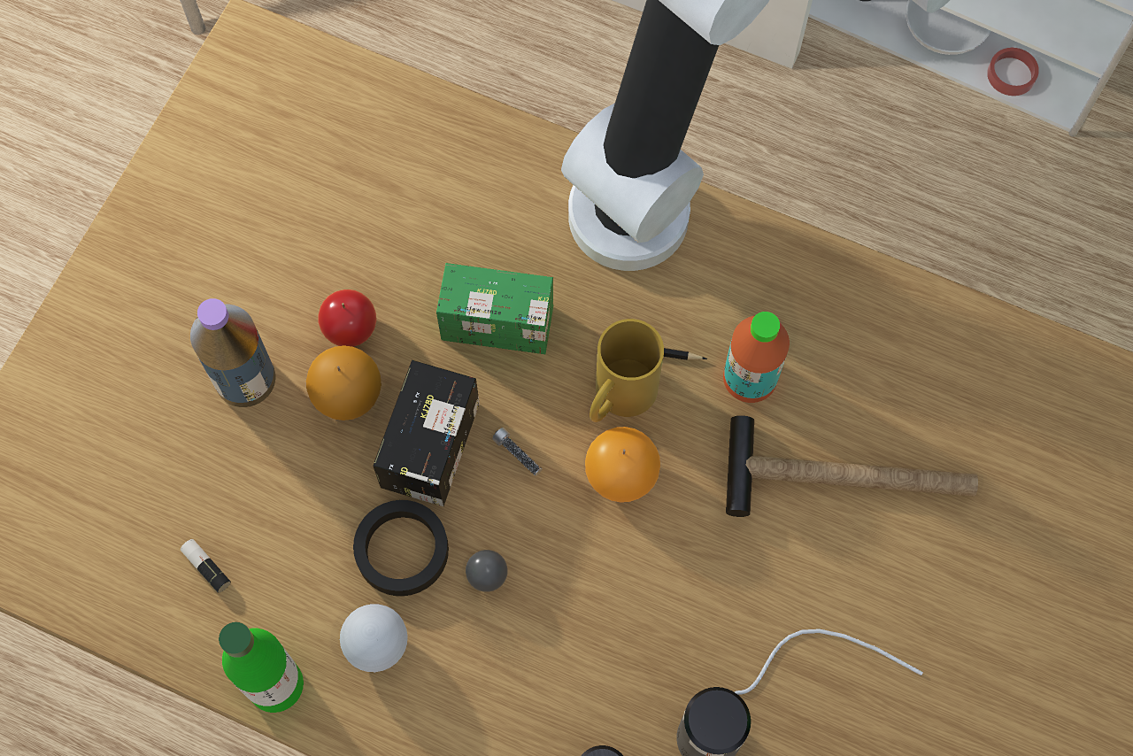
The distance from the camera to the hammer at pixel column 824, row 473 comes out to 5.9 feet.
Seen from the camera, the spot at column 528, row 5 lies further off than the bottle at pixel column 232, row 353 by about 4.7 feet.
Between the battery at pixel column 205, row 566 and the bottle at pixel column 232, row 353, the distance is 0.8 feet.
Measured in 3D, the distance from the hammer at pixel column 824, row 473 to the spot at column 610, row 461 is 0.8 feet.
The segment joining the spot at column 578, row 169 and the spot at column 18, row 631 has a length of 4.8 feet.
